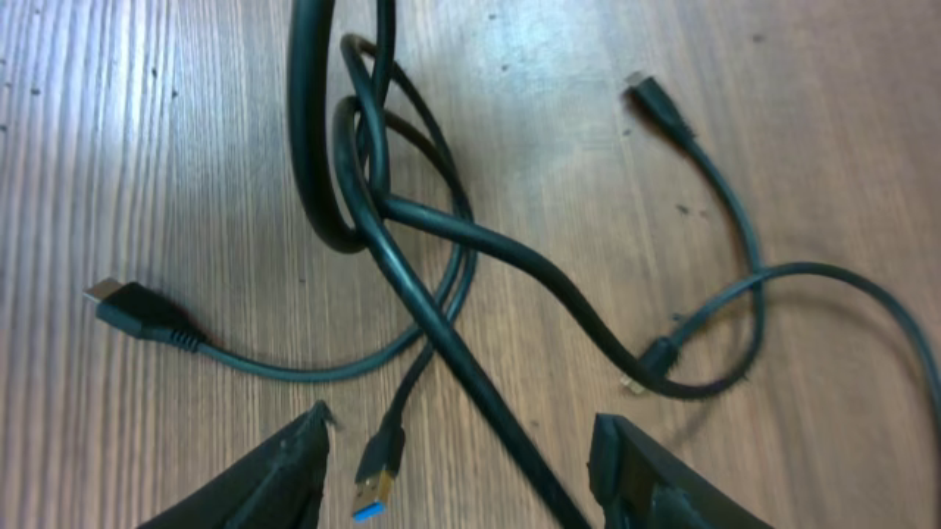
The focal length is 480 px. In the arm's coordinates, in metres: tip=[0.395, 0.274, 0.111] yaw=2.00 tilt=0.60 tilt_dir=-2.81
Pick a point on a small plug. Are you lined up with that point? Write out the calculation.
Small plug: at (380, 462)
Spot straight below the gripper: (447, 387)
Gap right in the image ≈ -0.028 m
Gap up in the image ≈ -0.029 m
Image right, in the arm's axes = (cos(yaw), sin(yaw)) = (cos(2.00), sin(2.00)) = (-0.416, 0.909)
Image up, in the arm's axes = (-sin(yaw), cos(yaw)) = (-0.909, -0.416)
Move = gap right · image right + gap up · image up = -0.028 · (-0.416, 0.909) + (-0.029) · (-0.909, -0.416) = (0.038, -0.013) m
Goal = tip + move = (0.395, 0.274) + (0.038, -0.013) = (0.433, 0.261) m
Distance to move = √(0.038² + (-0.013)²) = 0.040 m
Lined up (within 0.02 m)? 0.040 ≥ 0.02, so no
